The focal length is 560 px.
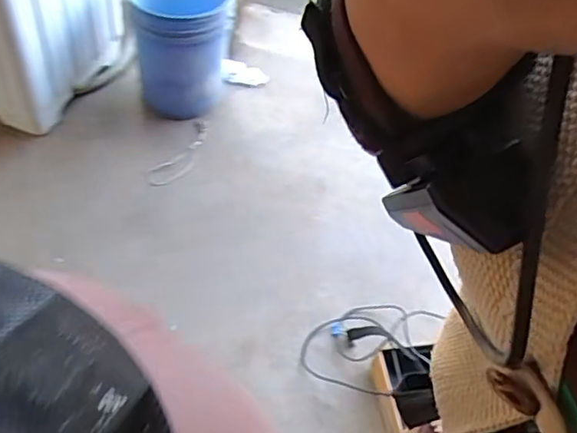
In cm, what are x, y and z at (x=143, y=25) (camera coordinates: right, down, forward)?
(-40.8, -53.8, 153.2)

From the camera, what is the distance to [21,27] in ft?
4.839

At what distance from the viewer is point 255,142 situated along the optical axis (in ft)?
5.550

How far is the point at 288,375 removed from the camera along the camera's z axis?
49.11 inches

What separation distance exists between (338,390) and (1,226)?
88.3cm

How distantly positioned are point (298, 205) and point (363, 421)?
599 mm

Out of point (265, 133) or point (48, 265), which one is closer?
point (48, 265)

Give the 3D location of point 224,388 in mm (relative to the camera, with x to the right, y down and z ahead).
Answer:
(-138, 366, 1209)

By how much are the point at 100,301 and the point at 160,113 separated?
66.2 centimetres

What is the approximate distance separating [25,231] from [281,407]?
29.03 inches

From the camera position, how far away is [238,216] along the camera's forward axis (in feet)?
5.001

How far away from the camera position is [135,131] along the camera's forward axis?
1668 millimetres

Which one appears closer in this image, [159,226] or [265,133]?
[159,226]

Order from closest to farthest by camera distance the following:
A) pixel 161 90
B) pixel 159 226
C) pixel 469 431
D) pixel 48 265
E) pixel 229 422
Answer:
1. pixel 469 431
2. pixel 229 422
3. pixel 48 265
4. pixel 159 226
5. pixel 161 90

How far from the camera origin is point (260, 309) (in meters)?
1.356

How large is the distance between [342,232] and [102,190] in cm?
66.6

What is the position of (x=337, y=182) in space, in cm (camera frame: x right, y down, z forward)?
(14.1, -10.2, 166.1)

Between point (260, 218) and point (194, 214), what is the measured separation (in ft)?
0.590

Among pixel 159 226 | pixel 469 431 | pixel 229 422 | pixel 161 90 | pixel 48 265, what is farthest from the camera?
pixel 161 90

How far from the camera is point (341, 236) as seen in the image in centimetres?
152.9

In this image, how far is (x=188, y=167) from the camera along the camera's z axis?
1582mm

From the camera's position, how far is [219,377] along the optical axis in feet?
4.015
